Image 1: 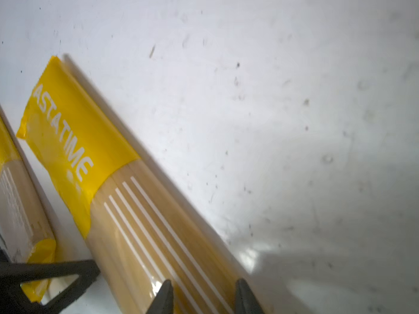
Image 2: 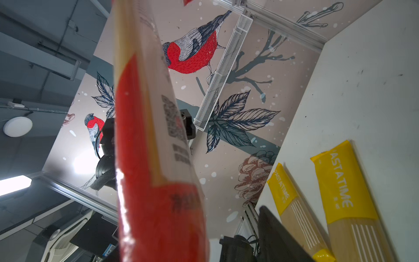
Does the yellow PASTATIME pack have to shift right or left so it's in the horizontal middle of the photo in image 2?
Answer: Left
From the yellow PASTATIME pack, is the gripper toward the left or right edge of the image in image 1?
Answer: Right
